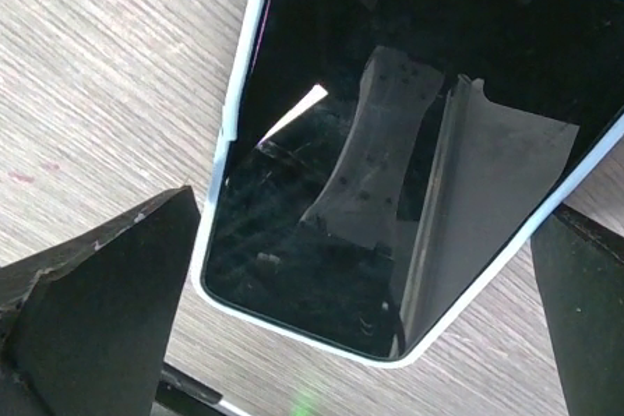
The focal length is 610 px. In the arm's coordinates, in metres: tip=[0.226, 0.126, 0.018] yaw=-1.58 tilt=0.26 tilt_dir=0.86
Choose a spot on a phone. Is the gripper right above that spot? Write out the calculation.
Phone: at (433, 80)
Spot straight below the gripper: (359, 205)
Error right in the image ≈ 0.016 m
Error up in the image ≈ 0.041 m
Image right, in the arm's axes = (cos(yaw), sin(yaw)) = (cos(-1.58), sin(-1.58)) = (-0.009, -1.000)
Image up, in the arm's axes = (-sin(yaw), cos(yaw)) = (1.000, -0.009)
Move = error right * image right + error up * image up = 0.016 * (-0.009, -1.000) + 0.041 * (1.000, -0.009) = (0.041, -0.016) m
New position = tip + move = (0.226, 0.126) + (0.041, -0.016) = (0.267, 0.110) m
Length of the move = sqrt(0.041^2 + (-0.016)^2) = 0.044 m
Lined up (within 0.02 m)? 0.044 >= 0.02, so no
